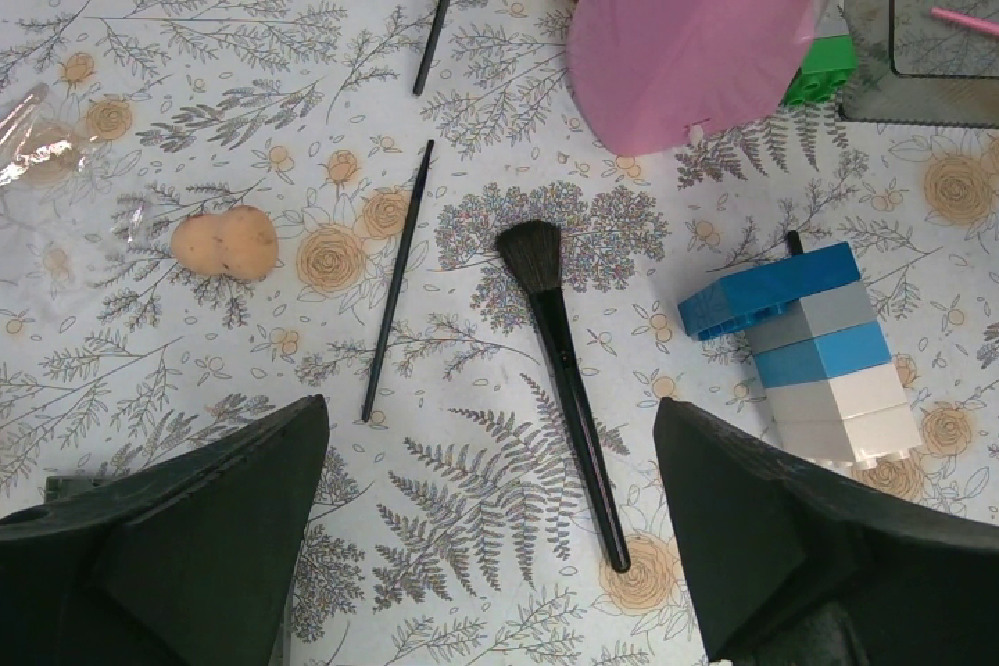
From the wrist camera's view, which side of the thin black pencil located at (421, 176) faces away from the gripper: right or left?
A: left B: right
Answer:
A
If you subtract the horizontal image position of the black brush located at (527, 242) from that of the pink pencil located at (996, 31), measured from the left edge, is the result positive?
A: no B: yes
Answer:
B
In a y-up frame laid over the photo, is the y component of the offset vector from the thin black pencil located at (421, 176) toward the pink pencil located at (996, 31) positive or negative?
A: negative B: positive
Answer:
B
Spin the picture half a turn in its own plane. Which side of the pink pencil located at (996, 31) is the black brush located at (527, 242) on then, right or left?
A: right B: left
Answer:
A
